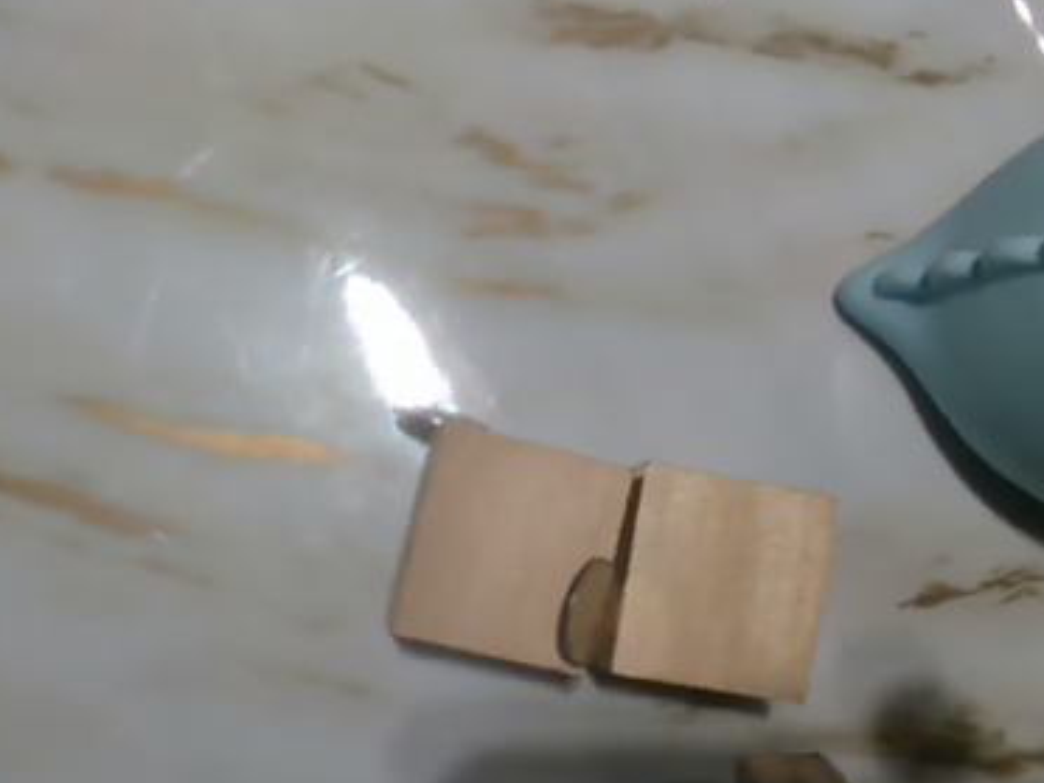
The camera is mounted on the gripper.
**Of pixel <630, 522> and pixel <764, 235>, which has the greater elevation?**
Pixel <630, 522>

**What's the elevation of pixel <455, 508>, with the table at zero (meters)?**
About 0.049 metres

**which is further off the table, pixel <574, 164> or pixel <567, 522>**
Pixel <567, 522>

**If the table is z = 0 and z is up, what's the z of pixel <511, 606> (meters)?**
About 0.049 metres

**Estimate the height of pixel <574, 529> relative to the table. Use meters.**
About 0.049 metres

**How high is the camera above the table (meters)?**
About 0.338 metres

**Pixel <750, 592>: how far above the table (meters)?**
About 0.048 metres

